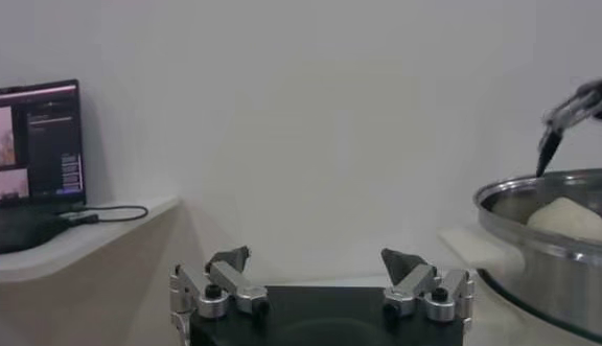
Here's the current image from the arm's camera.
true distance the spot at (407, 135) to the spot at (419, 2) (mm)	239
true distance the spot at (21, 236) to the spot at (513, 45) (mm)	810
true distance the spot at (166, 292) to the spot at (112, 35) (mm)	529
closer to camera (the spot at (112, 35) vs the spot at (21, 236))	spot at (21, 236)
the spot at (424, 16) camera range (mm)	620
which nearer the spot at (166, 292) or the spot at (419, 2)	spot at (419, 2)
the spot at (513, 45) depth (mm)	610
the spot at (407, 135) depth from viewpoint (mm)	643
